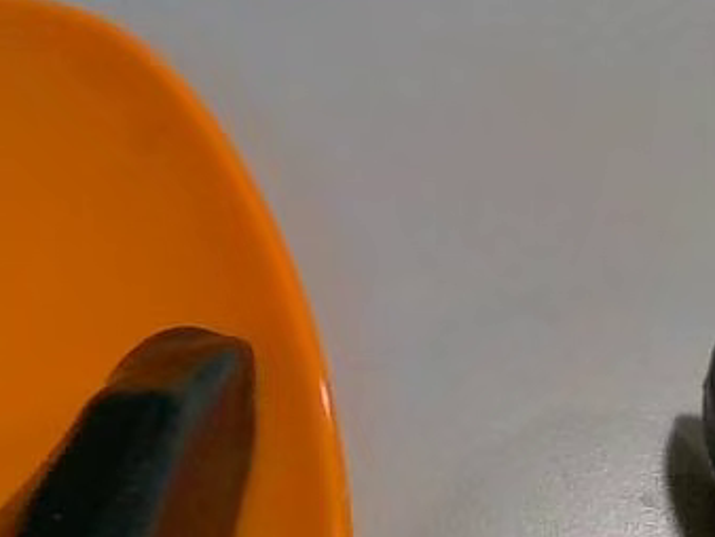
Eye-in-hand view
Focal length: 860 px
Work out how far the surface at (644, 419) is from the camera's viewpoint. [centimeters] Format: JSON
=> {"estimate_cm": 10}
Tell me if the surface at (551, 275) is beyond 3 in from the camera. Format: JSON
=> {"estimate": true}
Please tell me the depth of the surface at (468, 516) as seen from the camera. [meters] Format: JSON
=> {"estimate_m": 0.10}
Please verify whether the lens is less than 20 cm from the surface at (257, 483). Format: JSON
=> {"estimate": true}
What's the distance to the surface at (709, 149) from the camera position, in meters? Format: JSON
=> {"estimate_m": 0.12}
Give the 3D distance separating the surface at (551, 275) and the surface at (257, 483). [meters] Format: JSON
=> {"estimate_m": 0.05}
